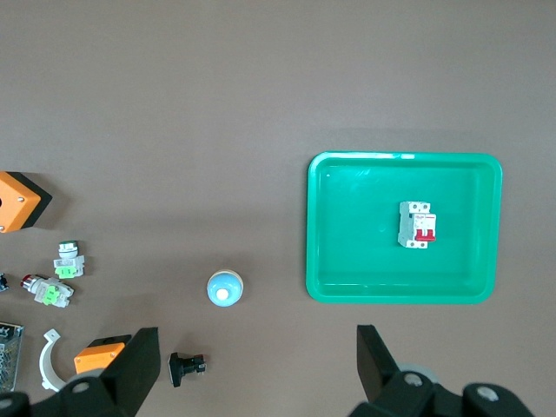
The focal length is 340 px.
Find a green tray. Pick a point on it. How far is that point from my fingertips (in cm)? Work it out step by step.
Where the fingertips would meet: pixel (257, 332), depth: about 16.4 cm
Green tray: pixel (358, 262), depth: about 61.1 cm
Ahead = object depth - fingertip depth = 61.1 - 16.4 = 44.7 cm
Right of the fingertips: about 15.3 cm
Down from the fingertips: about 3.6 cm
Straight-line distance = sqrt(ahead^2 + right^2 + down^2) = sqrt(44.7^2 + 15.3^2 + 3.6^2) = 47.4 cm
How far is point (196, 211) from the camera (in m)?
0.602
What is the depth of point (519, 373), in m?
0.635
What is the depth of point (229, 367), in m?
0.632
